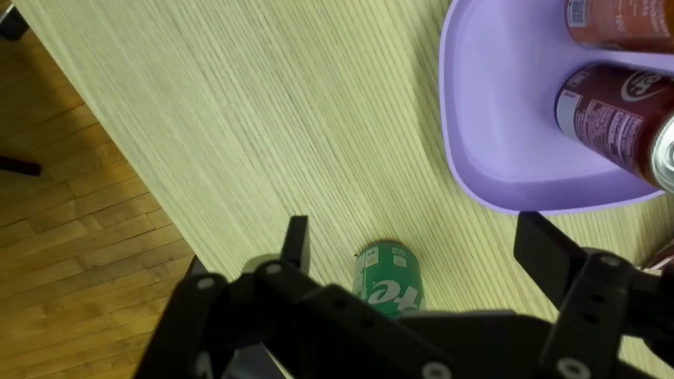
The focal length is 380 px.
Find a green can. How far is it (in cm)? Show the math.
Pixel: (387, 279)
Edges: (353, 284), (420, 274)
Span in pixels = √((420 − 353)² + (284 − 274)²) = 68 px
True span ≈ 5.3 cm
Depth = focal length × true span ÷ span in pixels = 380 × 5.3 ÷ 68 = 29.6 cm
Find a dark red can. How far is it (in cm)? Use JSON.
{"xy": [614, 104], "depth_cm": 21.1}
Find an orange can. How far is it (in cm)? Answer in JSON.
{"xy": [628, 25], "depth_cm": 19.6}
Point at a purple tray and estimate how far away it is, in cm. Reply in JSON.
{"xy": [523, 169], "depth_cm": 29.9}
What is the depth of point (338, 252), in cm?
34.3
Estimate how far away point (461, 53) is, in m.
0.270
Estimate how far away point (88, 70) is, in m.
0.295
